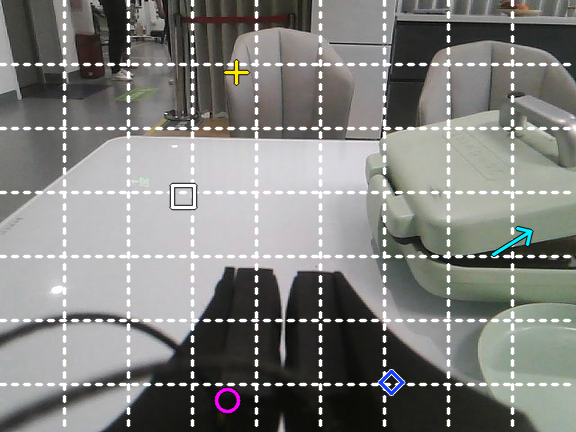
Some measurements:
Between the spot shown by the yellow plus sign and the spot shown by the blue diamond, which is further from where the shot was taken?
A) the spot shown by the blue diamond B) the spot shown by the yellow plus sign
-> B)
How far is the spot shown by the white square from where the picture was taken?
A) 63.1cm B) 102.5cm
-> A)
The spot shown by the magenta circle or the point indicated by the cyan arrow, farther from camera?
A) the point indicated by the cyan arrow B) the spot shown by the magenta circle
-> A)
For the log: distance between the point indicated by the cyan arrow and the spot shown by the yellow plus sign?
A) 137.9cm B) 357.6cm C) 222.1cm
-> A)
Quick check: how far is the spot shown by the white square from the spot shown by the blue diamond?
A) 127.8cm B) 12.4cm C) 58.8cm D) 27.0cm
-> C)
